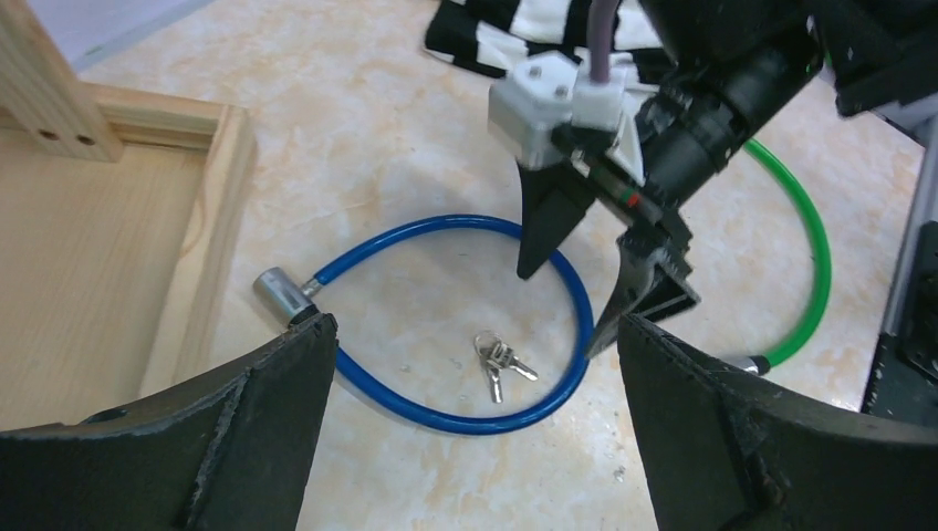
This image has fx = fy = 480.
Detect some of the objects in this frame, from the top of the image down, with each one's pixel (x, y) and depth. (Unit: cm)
- black and white checkered cloth: [489, 38], 48.8 cm
- wooden tray: [120, 209], 34.6 cm
- blue cable lock: [287, 298], 32.7 cm
- silver key: [500, 356], 36.7 cm
- silver key: [492, 373], 36.1 cm

